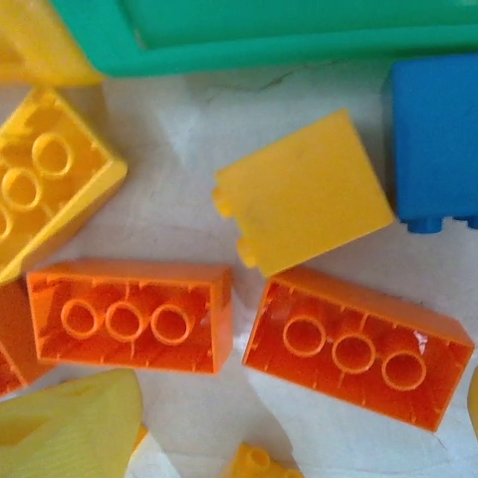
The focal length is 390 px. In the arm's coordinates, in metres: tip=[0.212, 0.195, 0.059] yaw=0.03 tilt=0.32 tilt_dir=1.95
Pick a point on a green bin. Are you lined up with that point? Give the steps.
Green bin: pixel (282, 45)
Spot straight below the gripper: (313, 339)
Offset right in the image ≈ -0.006 m
Offset up in the image ≈ 0.080 m
Image right, in the arm's axes = (cos(yaw), sin(yaw)) = (cos(0.03), sin(0.03)) = (1.000, 0.030)
Image up, in the arm's axes = (-sin(yaw), cos(yaw)) = (-0.030, 1.000)
Move = offset right · image right + offset up · image up = -0.006 · (1.000, 0.030) + 0.080 · (-0.030, 1.000) = (-0.008, 0.080) m
Target = tip + move = (0.212, 0.195) + (-0.008, 0.080) = (0.204, 0.275) m
Distance to move = √((-0.008)² + 0.080²) = 0.080 m
Lined up (within 0.02 m)? 0.080 ≥ 0.02, so no
